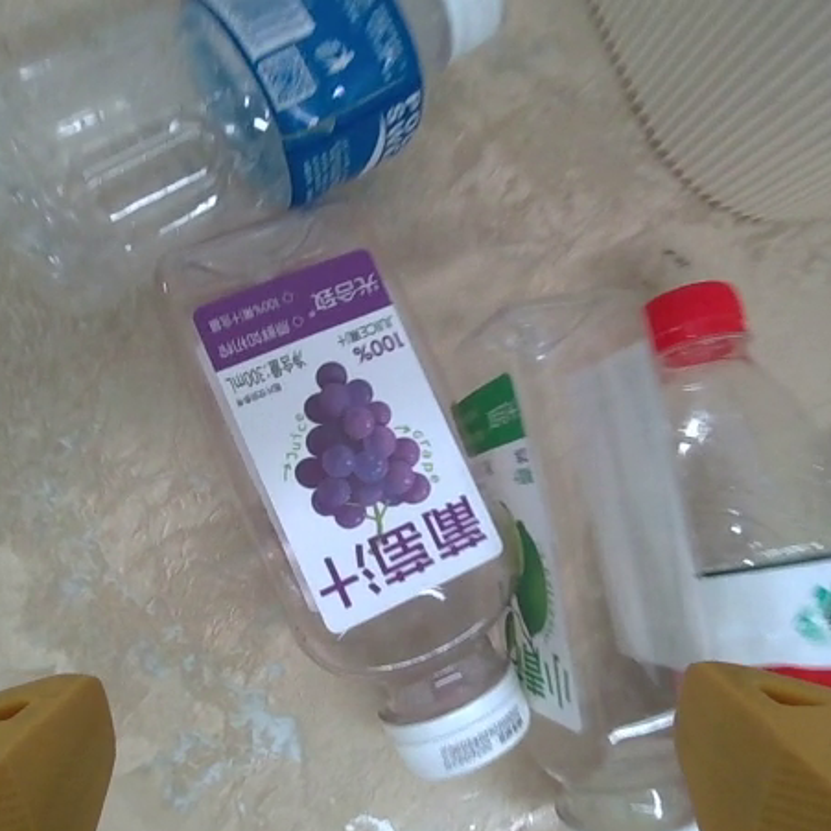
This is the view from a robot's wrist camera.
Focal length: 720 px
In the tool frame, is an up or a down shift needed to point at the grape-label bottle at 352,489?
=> Shift down.
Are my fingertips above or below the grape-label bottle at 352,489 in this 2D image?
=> The fingertips appear below the grape-label bottle at 352,489 in the 2D image.
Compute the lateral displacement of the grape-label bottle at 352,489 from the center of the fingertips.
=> From here, 0.009 m left.
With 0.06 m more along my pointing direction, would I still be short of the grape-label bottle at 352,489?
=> yes
